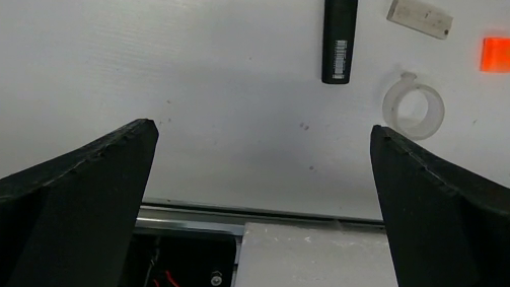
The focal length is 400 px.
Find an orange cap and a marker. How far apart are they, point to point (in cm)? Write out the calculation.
Orange cap: at (498, 48), depth ~ 35.4 cm
Marker: at (341, 2), depth ~ 31.9 cm
Offset across the image ~ 15.0 cm
Depth offset = 35.4 - 31.9 = 3.5 cm
Total distance = sqrt(offset across the image**2 + depth offset**2) = sqrt(15.0**2 + 3.5**2) = 15.4 cm
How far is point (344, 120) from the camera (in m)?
0.36
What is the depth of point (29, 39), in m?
0.31
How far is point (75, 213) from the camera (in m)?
0.09
